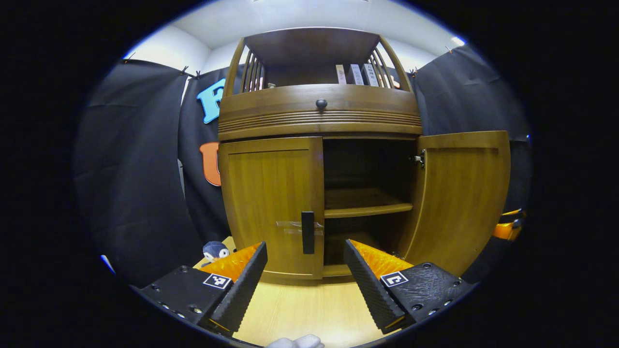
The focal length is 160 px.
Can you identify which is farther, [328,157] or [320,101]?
[328,157]

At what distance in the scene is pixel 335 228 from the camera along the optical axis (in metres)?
0.75

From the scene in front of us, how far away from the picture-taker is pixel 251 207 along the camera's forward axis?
384 mm

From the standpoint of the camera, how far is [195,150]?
77.7 cm

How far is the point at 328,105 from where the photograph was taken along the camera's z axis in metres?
0.34

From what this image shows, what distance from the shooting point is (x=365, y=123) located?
33.5 cm

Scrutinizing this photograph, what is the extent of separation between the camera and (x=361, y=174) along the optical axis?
27.32 inches

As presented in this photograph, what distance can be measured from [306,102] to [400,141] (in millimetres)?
327

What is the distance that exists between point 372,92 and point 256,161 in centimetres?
36.0

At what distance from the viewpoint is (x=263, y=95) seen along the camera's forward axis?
33.9cm

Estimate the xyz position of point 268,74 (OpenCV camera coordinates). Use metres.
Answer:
(-0.211, -0.629, 0.650)

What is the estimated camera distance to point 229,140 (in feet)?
1.16

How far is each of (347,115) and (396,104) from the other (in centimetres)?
15.2

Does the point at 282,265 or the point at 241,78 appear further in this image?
the point at 241,78

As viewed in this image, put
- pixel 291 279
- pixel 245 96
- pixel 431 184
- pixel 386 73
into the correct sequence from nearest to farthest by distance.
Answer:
pixel 431 184, pixel 245 96, pixel 386 73, pixel 291 279

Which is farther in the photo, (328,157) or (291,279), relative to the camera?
(328,157)

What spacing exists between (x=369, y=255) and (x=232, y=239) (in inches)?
35.72

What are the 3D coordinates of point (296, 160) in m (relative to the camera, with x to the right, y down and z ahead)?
(-0.026, -0.042, 0.360)

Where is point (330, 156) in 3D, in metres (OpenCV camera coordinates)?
(0.103, -0.098, 0.684)

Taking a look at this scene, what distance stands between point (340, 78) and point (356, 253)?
0.68 meters

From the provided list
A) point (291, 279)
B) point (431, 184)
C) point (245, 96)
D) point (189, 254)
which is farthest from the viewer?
point (189, 254)

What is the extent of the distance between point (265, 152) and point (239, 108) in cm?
15.8

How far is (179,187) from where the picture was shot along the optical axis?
0.72 m
